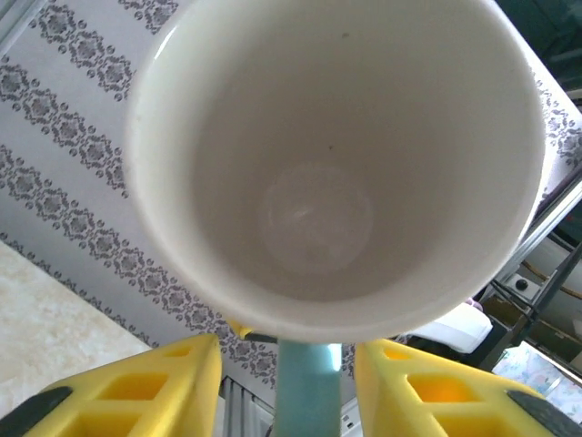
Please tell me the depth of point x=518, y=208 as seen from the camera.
about 66 mm
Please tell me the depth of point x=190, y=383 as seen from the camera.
about 68 mm
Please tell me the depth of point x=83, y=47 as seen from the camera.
about 631 mm
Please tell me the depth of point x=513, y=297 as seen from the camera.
about 722 mm
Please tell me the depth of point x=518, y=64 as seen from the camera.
about 69 mm
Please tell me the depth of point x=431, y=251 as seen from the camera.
about 89 mm
